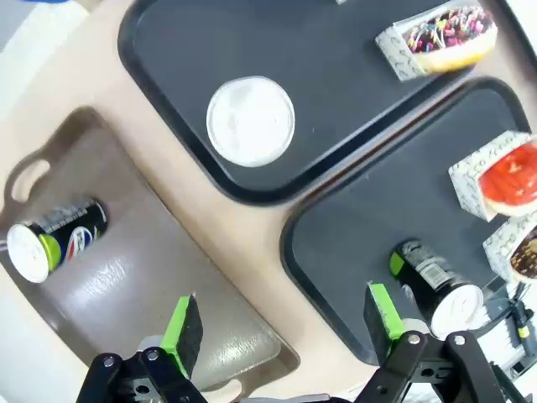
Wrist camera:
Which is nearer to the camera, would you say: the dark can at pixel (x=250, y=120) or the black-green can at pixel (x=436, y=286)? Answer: the black-green can
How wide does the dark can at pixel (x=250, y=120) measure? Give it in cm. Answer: approximately 8.5 cm
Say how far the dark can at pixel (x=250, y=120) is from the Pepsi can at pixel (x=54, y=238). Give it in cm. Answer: approximately 20.7 cm
